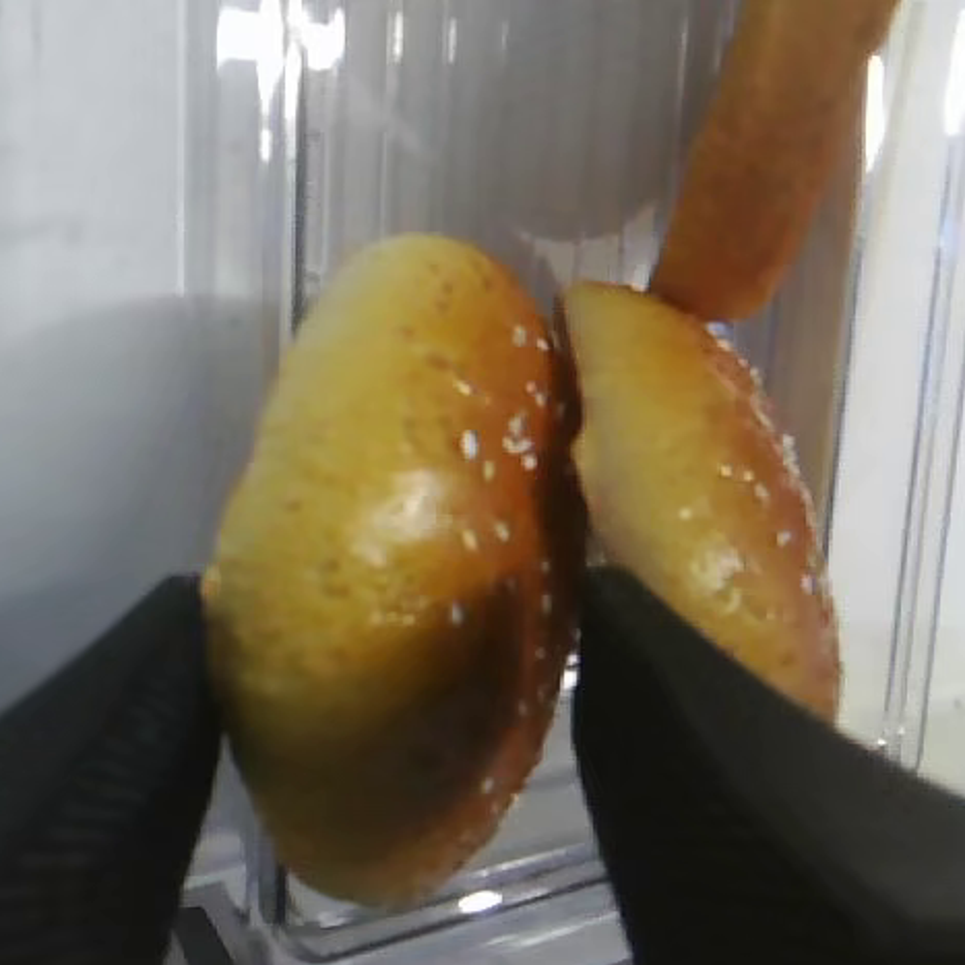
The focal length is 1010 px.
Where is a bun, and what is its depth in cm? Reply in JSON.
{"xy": [393, 598], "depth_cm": 10.8}
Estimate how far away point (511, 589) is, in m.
0.120
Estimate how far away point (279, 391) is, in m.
0.118
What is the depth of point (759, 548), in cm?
12.6
